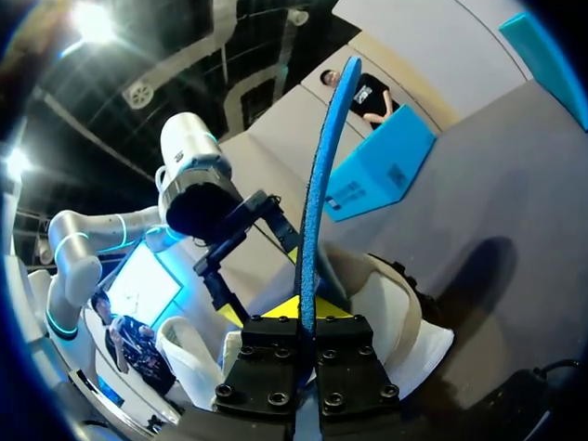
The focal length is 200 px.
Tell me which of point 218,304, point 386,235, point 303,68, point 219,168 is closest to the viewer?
point 218,304

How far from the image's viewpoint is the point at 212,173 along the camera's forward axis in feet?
0.634

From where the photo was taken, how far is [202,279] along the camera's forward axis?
70.20 inches

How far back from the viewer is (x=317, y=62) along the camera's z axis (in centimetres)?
368.7

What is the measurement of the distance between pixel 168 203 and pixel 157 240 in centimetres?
54.9

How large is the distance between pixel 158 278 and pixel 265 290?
4.821 feet

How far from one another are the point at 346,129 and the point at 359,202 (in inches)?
66.41

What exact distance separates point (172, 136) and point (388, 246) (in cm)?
39.8

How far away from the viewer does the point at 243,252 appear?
166.0 centimetres

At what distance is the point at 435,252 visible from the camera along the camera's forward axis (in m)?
0.179

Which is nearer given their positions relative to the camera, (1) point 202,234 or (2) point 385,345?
(2) point 385,345

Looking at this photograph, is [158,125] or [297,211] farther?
[158,125]

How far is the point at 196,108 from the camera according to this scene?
3.698 metres

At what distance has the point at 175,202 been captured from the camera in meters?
0.155

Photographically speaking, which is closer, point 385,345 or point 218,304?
point 385,345

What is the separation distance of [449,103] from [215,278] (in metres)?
1.887

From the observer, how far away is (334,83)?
5.288 feet

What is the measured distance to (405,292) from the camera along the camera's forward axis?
0.334ft

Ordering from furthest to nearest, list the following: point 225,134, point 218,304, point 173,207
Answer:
point 225,134
point 218,304
point 173,207

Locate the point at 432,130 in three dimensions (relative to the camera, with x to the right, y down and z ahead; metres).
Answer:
(1.523, -1.034, 1.614)

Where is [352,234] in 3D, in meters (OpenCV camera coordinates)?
(0.144, 0.034, 0.468)

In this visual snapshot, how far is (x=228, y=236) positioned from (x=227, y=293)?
6.6 cm

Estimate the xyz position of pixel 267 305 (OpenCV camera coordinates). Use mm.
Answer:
(-90, 273, 582)
